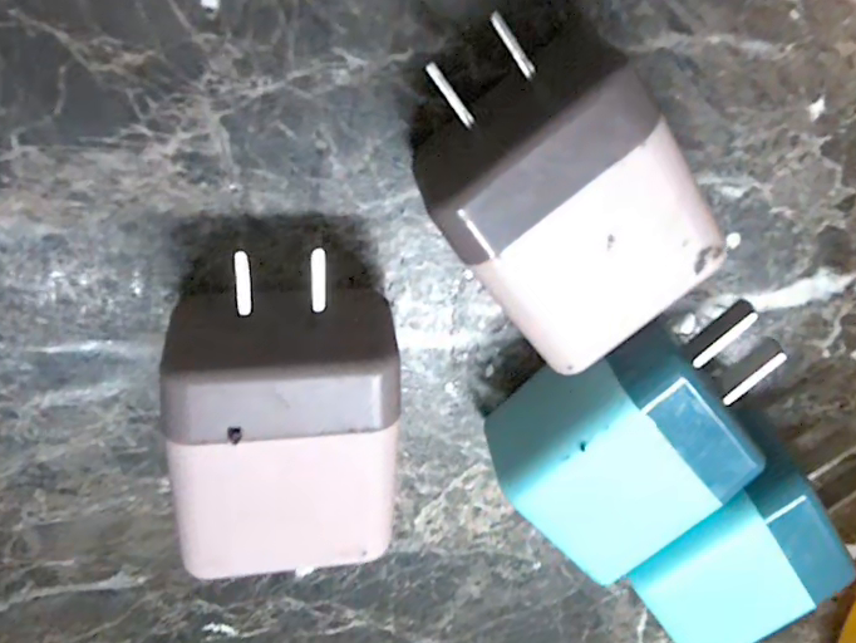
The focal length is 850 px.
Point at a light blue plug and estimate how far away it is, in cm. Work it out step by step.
Location: (754, 567)
Endpoints: (648, 607), (813, 489)
Span in pixels = √((813 − 648)² + (607 − 489)²) = 203 px
Actual span ≈ 4.4 cm
Depth = focal length × actual span / span in pixels = 850 × 4.4 / 203 = 18.4 cm
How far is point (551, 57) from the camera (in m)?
0.148
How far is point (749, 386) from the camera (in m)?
0.200
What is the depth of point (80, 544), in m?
0.179
